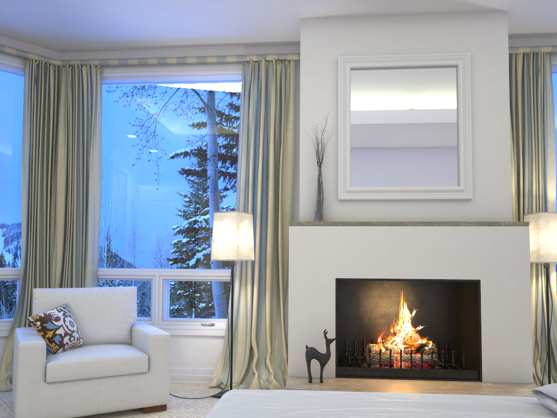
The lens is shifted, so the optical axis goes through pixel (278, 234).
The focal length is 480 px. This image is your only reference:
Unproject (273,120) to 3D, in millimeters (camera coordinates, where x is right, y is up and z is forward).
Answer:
(-37, 830, 3480)

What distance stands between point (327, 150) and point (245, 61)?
1.02 metres

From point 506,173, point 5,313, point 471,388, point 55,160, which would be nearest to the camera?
point 471,388

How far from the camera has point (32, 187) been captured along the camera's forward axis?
3.55 metres

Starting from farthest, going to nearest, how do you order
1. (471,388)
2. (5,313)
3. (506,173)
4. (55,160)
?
(55,160), (5,313), (506,173), (471,388)

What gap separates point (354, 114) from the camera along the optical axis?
313 centimetres

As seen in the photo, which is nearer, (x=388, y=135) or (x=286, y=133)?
(x=388, y=135)

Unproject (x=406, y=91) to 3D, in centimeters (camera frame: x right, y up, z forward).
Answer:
(82, 93, 312)

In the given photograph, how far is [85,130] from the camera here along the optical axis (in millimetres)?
3645

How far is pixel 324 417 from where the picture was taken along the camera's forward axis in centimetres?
111

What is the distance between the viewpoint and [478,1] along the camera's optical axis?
299 cm

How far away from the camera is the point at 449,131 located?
307cm

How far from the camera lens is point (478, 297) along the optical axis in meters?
2.91

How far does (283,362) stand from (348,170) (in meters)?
1.41

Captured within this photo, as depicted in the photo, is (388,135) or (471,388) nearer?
(471,388)

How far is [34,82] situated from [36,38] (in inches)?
12.3

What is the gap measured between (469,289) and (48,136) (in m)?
3.22

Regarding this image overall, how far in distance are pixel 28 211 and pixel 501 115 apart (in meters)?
3.35

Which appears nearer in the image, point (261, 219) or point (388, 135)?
point (388, 135)

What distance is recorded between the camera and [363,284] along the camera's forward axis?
3.42 meters

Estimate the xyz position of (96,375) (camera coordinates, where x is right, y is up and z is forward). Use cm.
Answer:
(-99, -76, 263)

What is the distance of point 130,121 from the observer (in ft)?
12.3

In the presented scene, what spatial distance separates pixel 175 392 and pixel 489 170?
8.24ft
